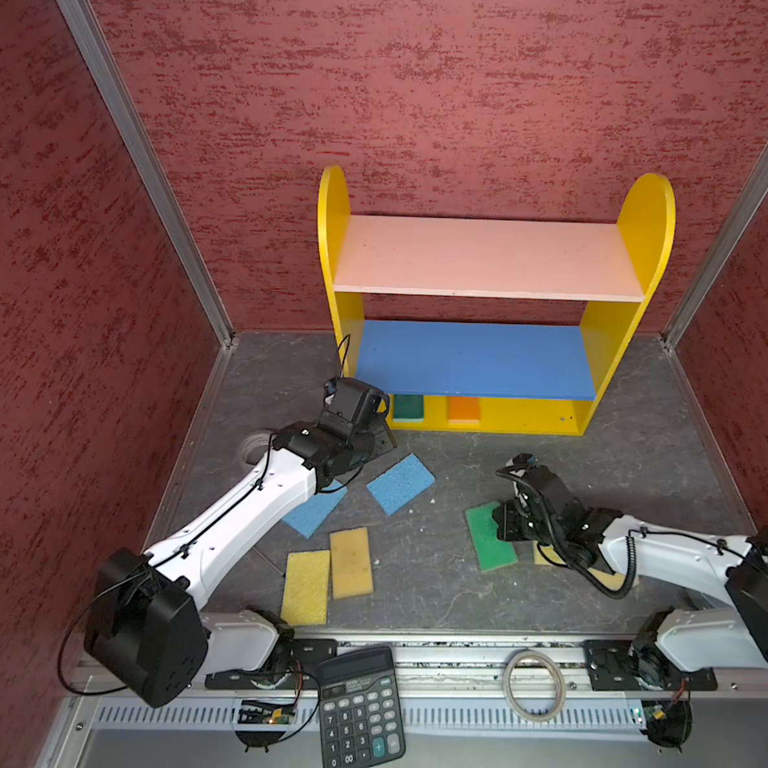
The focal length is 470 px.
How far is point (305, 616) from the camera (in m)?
0.791
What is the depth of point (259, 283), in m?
1.153
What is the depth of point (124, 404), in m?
0.862
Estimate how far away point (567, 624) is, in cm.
79.8
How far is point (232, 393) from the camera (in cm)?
112.6
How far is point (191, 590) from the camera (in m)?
0.419
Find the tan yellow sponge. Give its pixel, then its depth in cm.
(350, 550), 85.8 cm
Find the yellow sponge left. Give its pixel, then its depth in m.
(306, 602), 0.803 m
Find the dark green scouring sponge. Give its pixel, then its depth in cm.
(408, 408), 105.6 cm
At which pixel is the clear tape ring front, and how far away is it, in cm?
(519, 711), 69.9 cm
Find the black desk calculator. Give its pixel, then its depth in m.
(358, 690), 0.706 m
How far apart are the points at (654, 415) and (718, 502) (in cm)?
22.5
